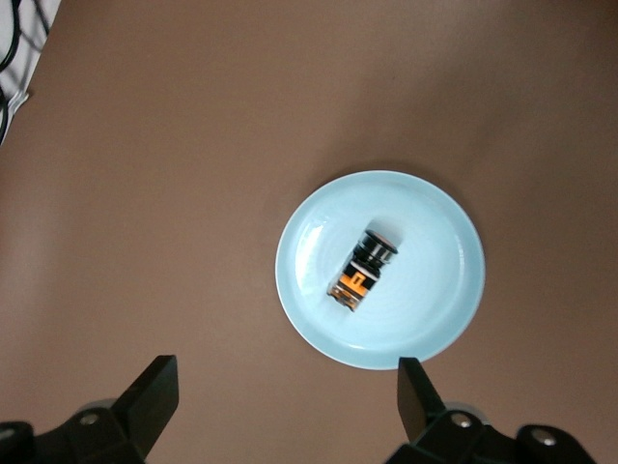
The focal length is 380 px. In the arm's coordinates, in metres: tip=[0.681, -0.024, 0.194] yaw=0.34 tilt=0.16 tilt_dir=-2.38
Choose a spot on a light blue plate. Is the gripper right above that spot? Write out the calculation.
Light blue plate: at (423, 300)
Where the gripper would land: (330, 271)
Error right in the picture ~ 0.086 m
Error up in the picture ~ -0.026 m
Picture right, in the arm's axes = (cos(yaw), sin(yaw)) = (cos(0.34), sin(0.34)) = (0.943, 0.333)
Picture up, in the arm's axes = (-sin(yaw), cos(yaw)) = (-0.333, 0.943)
Move = error right * picture right + error up * picture up = 0.086 * (0.943, 0.333) + (-0.026) * (-0.333, 0.943) = (0.090, 0.004) m
Target = tip + move = (0.681, -0.024) + (0.090, 0.004) = (0.771, -0.020) m
Distance to move = sqrt(0.090**2 + 0.004**2) = 0.090 m
Lined up (within 0.02 m)? 0.090 >= 0.02, so no
